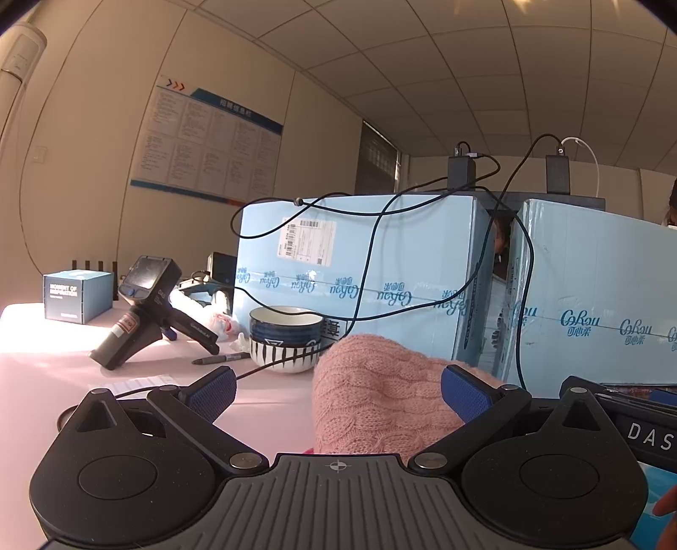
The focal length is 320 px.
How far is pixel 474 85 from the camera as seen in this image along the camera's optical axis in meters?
2.16

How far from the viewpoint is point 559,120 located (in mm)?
2233

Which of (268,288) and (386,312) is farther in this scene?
(268,288)

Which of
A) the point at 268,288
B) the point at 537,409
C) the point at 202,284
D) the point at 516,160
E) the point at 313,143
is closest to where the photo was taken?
the point at 537,409

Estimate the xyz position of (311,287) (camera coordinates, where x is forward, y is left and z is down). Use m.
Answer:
(0.521, 0.046, -0.008)

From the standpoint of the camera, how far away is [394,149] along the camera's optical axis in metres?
4.06

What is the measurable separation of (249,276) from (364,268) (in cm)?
27.1

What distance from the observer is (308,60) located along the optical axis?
2.18 m

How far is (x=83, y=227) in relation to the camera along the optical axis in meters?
1.29

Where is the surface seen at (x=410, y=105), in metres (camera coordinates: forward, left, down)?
(2.787, -0.732, -1.923)

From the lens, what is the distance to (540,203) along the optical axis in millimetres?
309

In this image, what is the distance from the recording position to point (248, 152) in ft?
7.04

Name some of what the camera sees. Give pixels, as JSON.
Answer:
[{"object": "pale pink table", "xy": [54, 368]}]

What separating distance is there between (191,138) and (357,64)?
1525mm

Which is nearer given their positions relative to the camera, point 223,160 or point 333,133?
point 223,160

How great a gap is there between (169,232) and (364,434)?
6.450 feet

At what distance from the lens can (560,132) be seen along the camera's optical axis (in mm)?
2446

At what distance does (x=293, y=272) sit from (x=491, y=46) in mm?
2352
